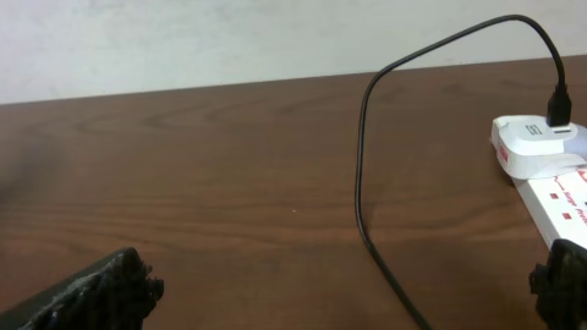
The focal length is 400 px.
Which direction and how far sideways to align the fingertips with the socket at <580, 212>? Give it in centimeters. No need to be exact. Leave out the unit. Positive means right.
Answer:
+18
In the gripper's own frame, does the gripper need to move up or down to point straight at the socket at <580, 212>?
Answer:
down
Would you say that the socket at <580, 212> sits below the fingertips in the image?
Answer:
no
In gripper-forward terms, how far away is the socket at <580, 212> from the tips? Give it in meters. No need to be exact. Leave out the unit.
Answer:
0.17
